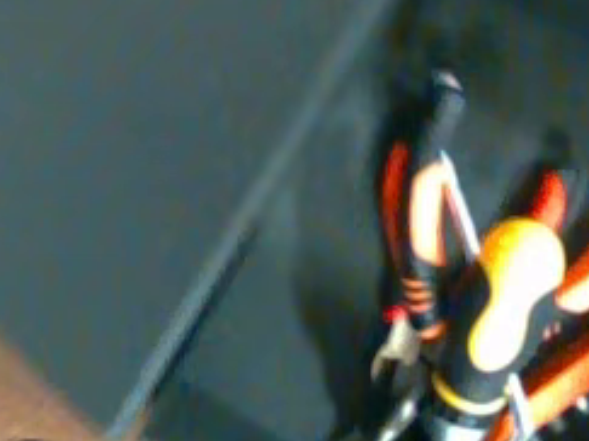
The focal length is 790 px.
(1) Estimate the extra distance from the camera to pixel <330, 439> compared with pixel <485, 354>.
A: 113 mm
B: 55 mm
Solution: B
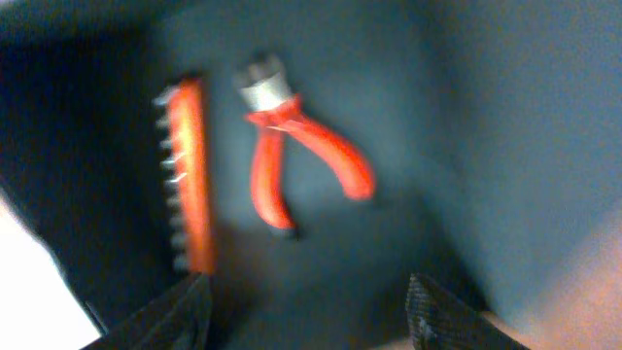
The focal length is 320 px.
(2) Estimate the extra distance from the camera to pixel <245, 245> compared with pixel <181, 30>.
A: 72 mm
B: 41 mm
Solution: B
